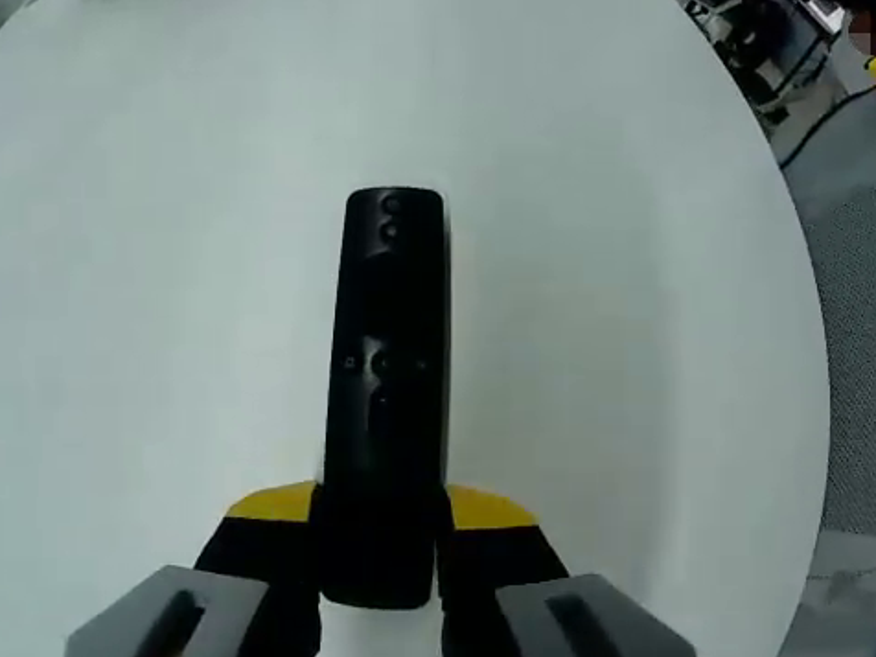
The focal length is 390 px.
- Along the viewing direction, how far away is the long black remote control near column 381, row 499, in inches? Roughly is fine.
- 4 in.
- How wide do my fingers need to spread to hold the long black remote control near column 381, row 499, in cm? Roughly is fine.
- Somewhere near 4 cm.
